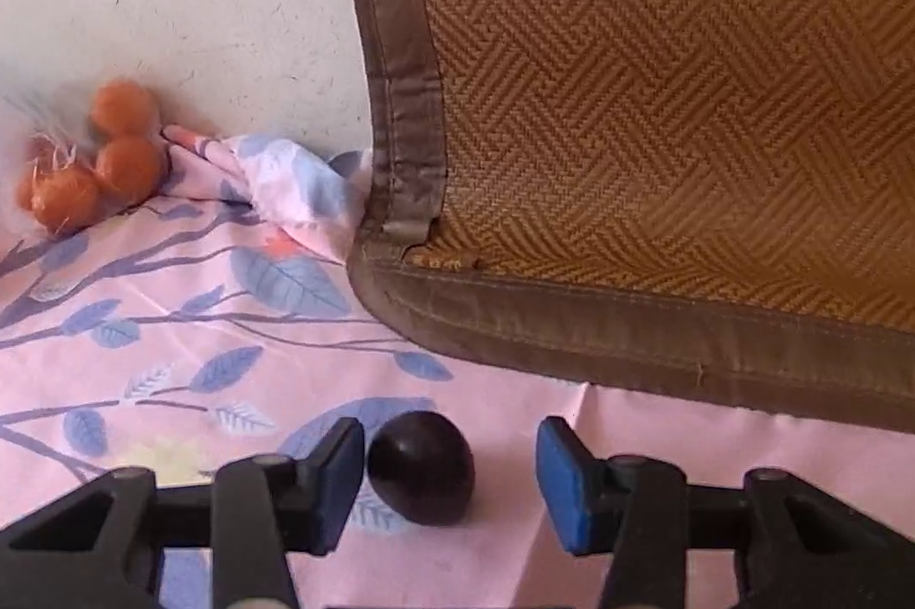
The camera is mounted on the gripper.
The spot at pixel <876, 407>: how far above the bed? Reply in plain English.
Measured up from the bed, the spot at pixel <876, 407> is at 0 cm.

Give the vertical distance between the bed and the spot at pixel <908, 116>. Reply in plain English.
The spot at pixel <908, 116> is 8 cm above the bed.

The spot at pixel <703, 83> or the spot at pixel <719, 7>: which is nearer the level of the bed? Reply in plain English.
Of the spot at pixel <703, 83> and the spot at pixel <719, 7>, the spot at pixel <703, 83> is lower.

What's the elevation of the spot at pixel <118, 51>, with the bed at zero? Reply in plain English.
Measured up from the bed, the spot at pixel <118, 51> is at 8 cm.

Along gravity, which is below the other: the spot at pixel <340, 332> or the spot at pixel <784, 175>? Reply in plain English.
Of the spot at pixel <340, 332> and the spot at pixel <784, 175>, the spot at pixel <340, 332> is lower.

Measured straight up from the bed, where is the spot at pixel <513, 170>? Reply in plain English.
The spot at pixel <513, 170> is 3 cm above the bed.

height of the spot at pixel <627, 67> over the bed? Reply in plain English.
Measured up from the bed, the spot at pixel <627, 67> is at 8 cm.

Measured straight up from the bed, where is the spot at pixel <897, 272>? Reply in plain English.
Relative to the bed, the height of the spot at pixel <897, 272> is 2 cm.

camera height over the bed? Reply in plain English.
The camera is 14 cm above the bed.

